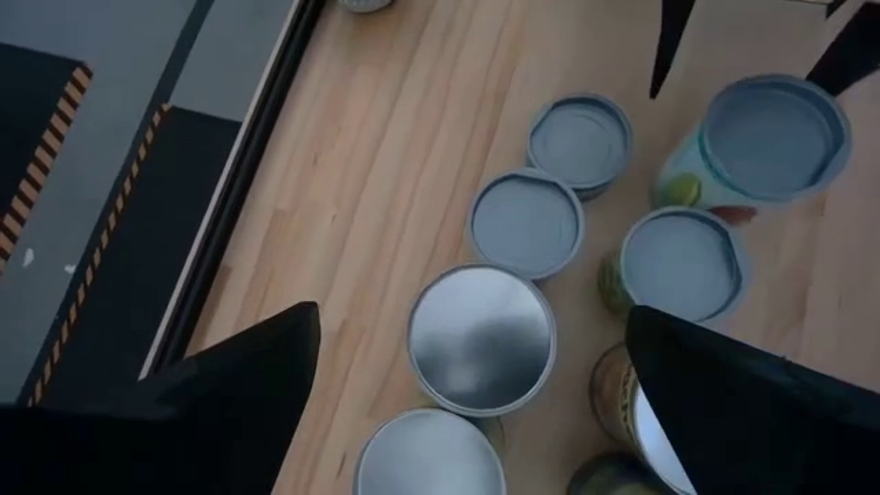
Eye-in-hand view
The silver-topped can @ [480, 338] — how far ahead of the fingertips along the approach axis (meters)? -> 0.079 meters.
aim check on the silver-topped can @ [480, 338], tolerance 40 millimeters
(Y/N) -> N.
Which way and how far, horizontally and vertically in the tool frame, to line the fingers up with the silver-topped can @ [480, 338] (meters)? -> Right 0.007 meters / down 0.050 meters.
